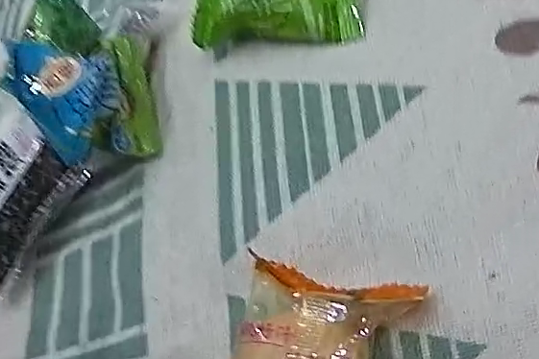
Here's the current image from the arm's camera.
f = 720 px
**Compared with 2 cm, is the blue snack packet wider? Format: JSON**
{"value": true}

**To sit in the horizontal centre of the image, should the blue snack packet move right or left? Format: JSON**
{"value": "right"}

